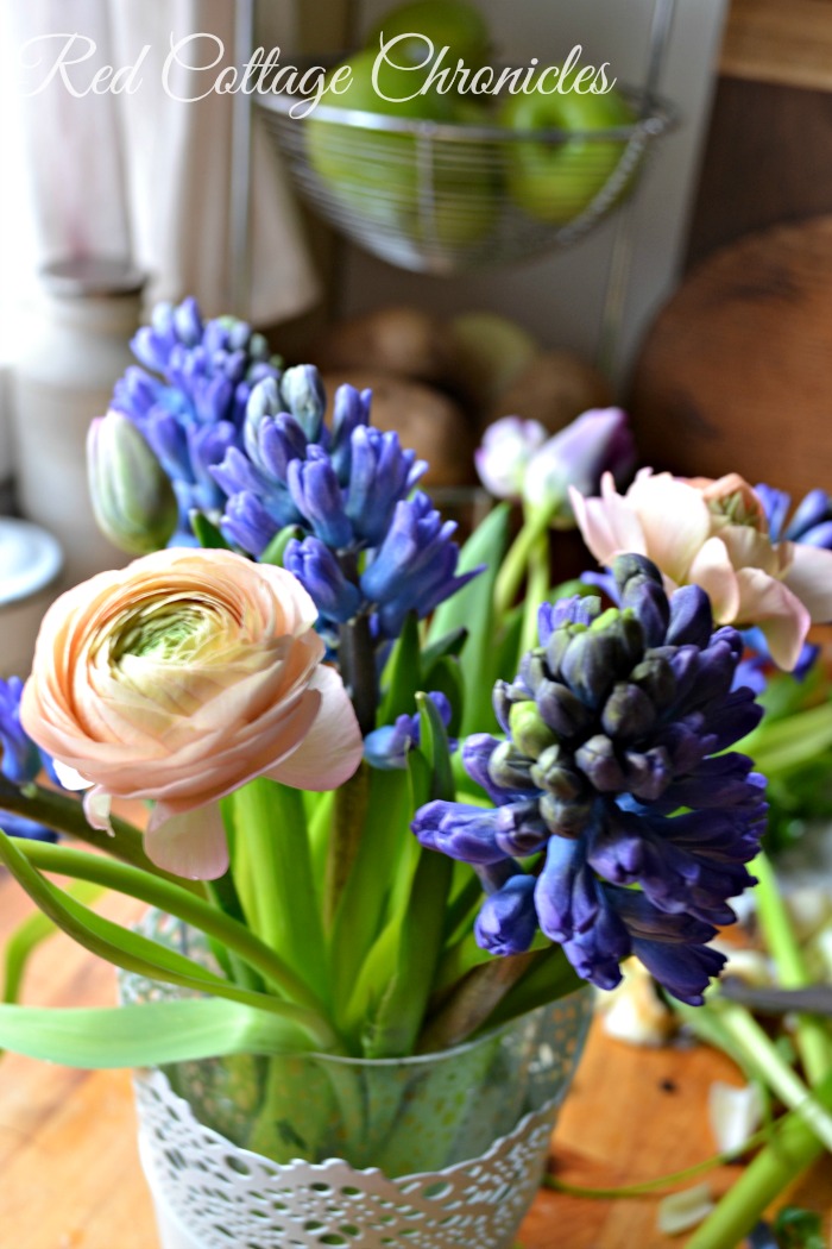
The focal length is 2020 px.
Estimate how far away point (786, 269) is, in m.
1.188
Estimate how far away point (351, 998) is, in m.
0.593
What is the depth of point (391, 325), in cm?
117.7
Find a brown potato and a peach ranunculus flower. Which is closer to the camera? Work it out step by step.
Brown potato: at (417, 421), depth ≈ 110.2 cm
Peach ranunculus flower: at (188, 695), depth ≈ 48.0 cm
Depths: 48.0 < 110.2
Closer: peach ranunculus flower
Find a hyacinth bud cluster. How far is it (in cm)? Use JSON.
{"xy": [615, 788], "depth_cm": 48.7}
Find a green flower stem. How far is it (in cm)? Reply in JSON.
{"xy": [176, 908], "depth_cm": 54.0}
